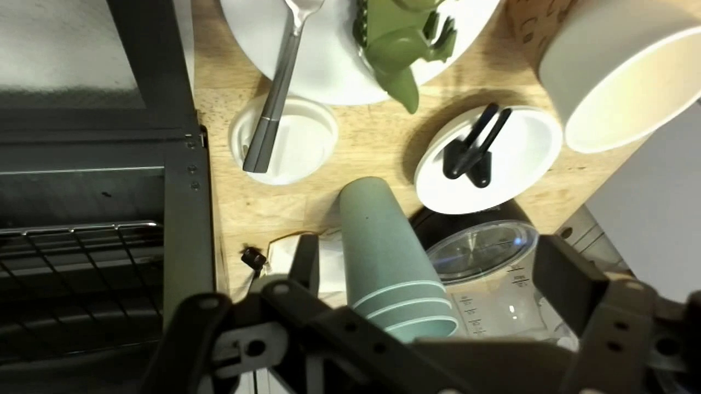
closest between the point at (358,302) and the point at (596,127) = the point at (596,127)
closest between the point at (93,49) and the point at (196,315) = the point at (196,315)
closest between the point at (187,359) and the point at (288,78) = the point at (187,359)
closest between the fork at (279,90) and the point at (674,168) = the fork at (279,90)
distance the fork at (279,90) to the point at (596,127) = 205mm
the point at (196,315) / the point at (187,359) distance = 16mm
